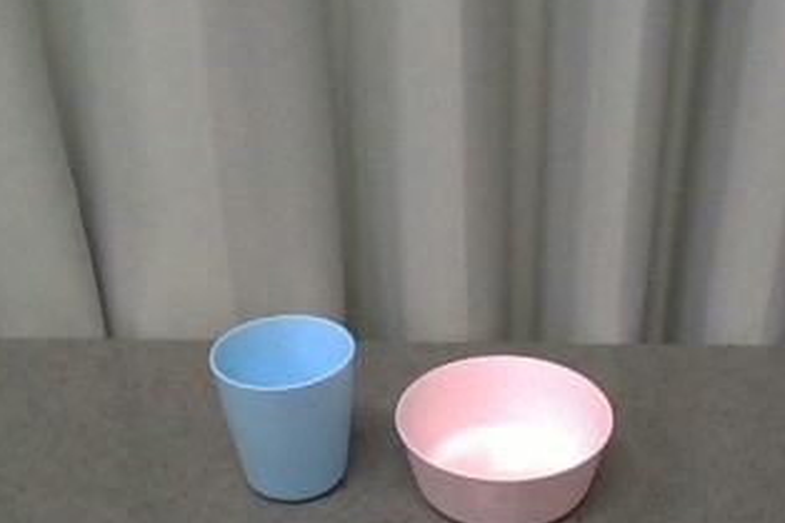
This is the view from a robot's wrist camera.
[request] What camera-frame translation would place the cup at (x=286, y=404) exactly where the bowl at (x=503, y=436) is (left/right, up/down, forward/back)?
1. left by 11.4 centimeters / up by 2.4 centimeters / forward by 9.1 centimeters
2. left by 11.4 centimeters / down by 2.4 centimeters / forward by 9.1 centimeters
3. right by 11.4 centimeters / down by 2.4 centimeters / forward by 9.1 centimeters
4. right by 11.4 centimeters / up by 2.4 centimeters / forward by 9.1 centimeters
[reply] 3.
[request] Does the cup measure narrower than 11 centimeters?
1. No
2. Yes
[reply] 2.
